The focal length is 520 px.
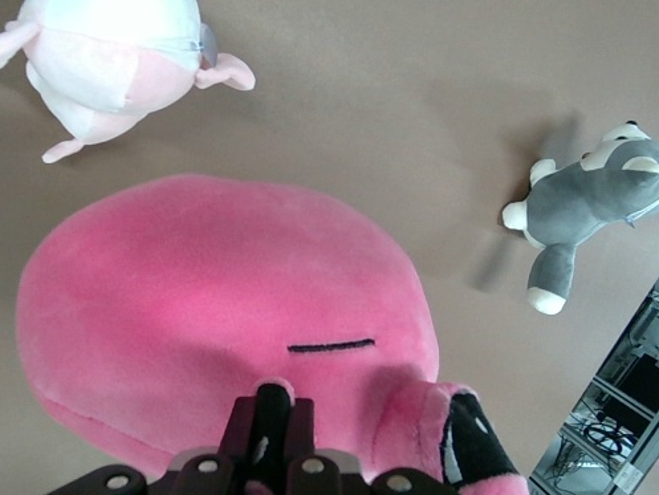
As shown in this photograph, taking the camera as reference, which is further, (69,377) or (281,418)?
(69,377)

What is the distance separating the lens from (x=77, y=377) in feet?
0.511

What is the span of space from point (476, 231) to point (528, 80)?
205mm

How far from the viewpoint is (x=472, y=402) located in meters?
0.152

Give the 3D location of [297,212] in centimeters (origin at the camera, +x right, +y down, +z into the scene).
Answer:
(-1.2, -1.3, 19.4)

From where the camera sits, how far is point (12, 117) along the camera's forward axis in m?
0.400

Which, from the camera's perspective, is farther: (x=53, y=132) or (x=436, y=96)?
(x=436, y=96)

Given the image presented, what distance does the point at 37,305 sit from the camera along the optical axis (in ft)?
0.539

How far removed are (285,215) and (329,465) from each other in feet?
0.321

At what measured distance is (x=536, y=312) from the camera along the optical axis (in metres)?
0.876

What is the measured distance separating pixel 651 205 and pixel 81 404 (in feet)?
2.167

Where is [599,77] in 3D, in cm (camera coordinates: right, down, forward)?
(37.5, -23.6, 72.9)

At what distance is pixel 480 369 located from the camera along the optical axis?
0.862m

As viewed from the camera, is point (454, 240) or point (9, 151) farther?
point (454, 240)

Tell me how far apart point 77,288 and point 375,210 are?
480 mm

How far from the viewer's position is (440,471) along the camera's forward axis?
0.137m

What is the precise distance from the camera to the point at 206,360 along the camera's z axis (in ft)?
0.518

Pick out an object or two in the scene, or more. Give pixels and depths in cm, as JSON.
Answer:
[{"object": "pink toy", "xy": [210, 315], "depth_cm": 16.3}]
